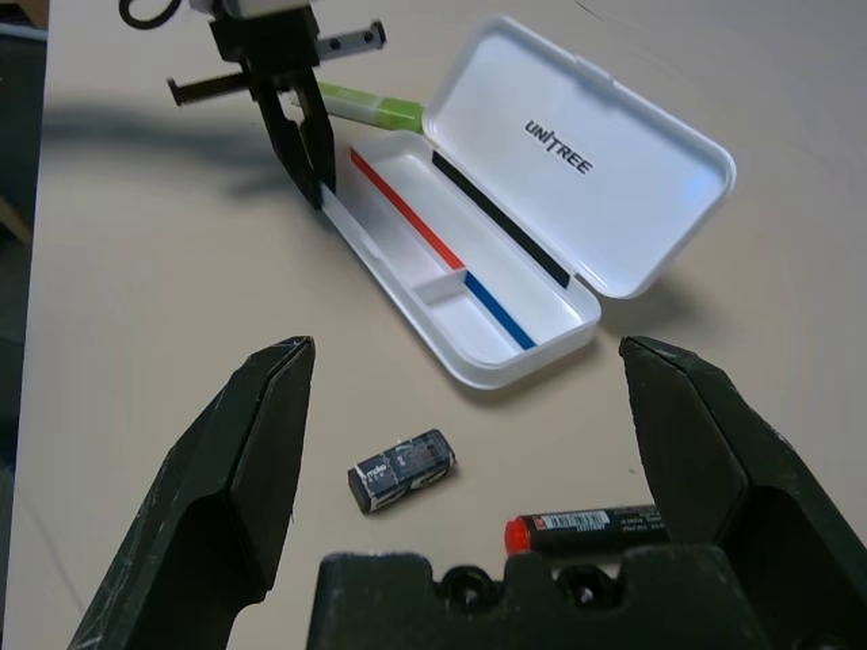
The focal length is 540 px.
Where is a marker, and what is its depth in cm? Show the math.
Position in the image: (612, 528)
Endpoints: (583, 511), (587, 553)
Span in the image = sqrt((587 - 583)**2 + (553 - 511)**2) = 42 px
Real span ~ 1.5 cm
Depth = focal length * real span / span in the image = 540 * 1.5 / 42 = 19.3 cm
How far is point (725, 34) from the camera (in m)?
0.67
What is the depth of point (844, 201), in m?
0.41
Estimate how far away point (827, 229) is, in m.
0.38
